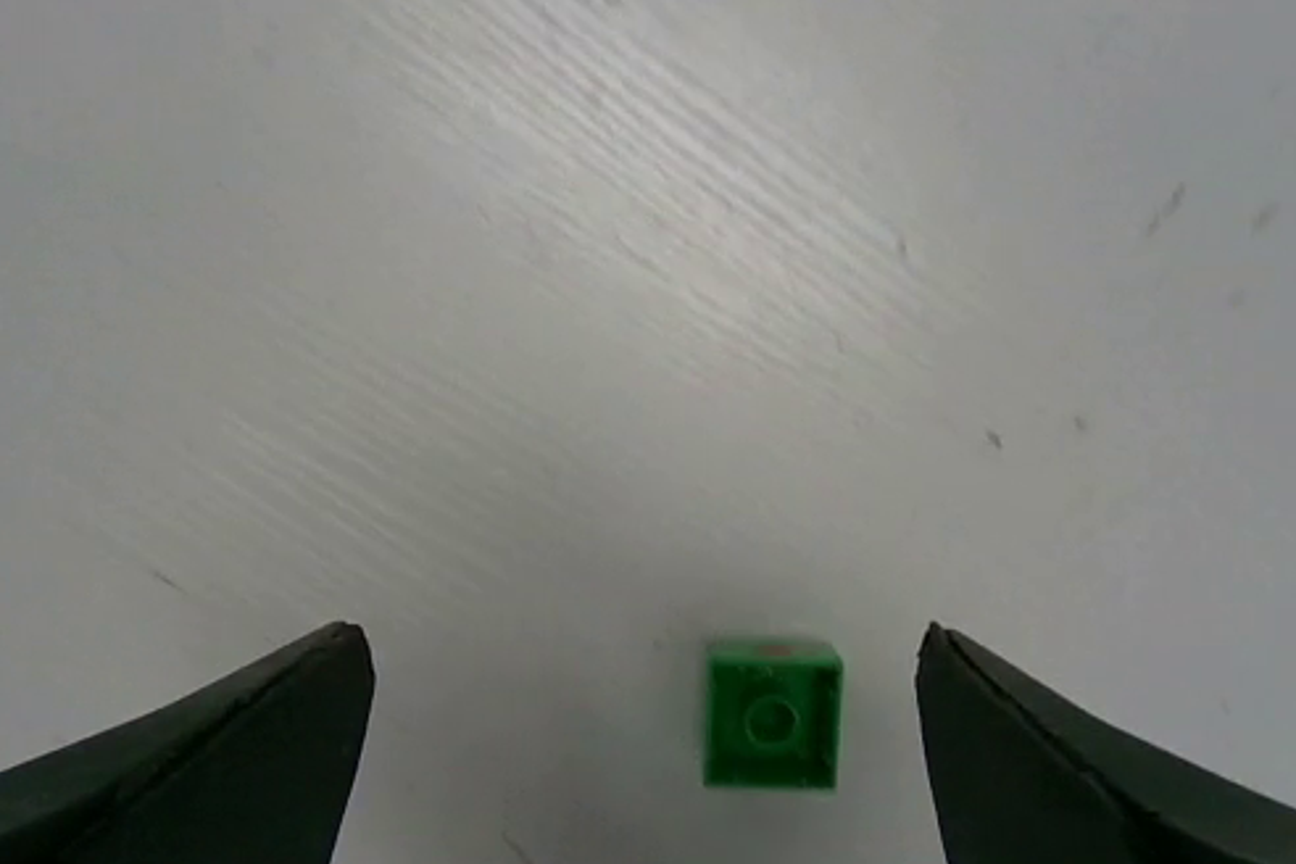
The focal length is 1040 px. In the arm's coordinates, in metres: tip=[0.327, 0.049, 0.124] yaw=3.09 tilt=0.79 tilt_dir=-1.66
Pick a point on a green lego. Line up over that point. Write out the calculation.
Green lego: at (775, 688)
Spot straight below the gripper: (646, 557)
Error right in the image ≈ 0.031 m
Error up in the image ≈ -0.028 m
Image right, in the arm's axes = (cos(yaw), sin(yaw)) = (cos(3.09), sin(3.09)) = (-0.999, 0.052)
Image up, in the arm's axes = (-sin(yaw), cos(yaw)) = (-0.052, -0.999)
Move = error right × image right + error up × image up = 0.031 × (-0.999, 0.052) + (-0.028) × (-0.052, -0.999) = (-0.030, 0.030) m
Goal = tip + move = (0.327, 0.049) + (-0.030, 0.030) = (0.297, 0.079) m
Distance to move = √((-0.030)² + 0.030²) = 0.042 m
Lined up before the move (within 0.02 m)? 0.042 ≥ 0.02, so no
